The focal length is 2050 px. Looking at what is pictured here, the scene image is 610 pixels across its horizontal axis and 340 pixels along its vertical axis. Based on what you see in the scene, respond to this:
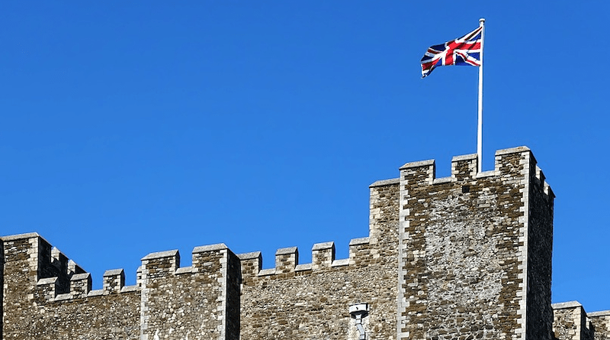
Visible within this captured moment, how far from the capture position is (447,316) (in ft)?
232

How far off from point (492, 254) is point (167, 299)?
1236cm

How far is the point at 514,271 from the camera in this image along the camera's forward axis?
70.4 meters

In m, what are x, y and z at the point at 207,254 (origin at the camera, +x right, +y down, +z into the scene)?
(-3.60, 3.11, 75.38)

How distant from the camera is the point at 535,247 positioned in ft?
235

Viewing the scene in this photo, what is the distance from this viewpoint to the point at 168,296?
75125 millimetres

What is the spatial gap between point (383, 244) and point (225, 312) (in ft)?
20.3

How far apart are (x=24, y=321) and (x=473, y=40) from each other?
19.9 meters

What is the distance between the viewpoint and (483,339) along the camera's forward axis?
69.8 m

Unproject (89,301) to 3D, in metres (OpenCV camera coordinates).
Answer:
(-8.07, 4.91, 76.81)

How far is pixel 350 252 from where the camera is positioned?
74.2 metres

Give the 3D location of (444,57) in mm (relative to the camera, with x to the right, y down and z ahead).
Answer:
(5142, -4119, 75375)

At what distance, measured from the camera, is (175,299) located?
7494 cm

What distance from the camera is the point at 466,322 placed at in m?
70.2

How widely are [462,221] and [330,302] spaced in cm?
577

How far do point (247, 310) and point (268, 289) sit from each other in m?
1.08

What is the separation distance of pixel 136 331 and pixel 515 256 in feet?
48.0

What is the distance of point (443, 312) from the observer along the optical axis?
7081 centimetres
